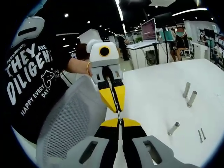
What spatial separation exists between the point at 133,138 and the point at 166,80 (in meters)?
0.388

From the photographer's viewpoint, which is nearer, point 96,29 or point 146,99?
point 146,99

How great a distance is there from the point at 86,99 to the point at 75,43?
4.809 meters

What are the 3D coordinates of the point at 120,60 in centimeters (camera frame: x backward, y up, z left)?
(-399.1, 138.3, -21.7)

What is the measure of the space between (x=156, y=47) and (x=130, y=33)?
4.588 meters

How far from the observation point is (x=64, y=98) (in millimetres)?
217

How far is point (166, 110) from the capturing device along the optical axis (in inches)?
8.16

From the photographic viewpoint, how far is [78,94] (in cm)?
27.5

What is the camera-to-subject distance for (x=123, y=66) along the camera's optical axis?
119.32 inches

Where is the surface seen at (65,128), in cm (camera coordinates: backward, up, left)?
(-17.5, -14.4, 17.2)

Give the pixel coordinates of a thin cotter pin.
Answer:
[118, 113]

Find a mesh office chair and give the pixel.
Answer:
[66, 115]

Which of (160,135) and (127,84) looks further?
(127,84)

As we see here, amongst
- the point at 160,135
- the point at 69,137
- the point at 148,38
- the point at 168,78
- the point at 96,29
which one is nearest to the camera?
the point at 160,135

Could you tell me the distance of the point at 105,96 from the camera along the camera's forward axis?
12.7 cm

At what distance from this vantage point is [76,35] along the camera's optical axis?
10.331ft

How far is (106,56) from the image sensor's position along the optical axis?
0.560 ft

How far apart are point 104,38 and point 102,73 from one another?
17.671 ft

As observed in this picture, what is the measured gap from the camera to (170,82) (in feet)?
1.016
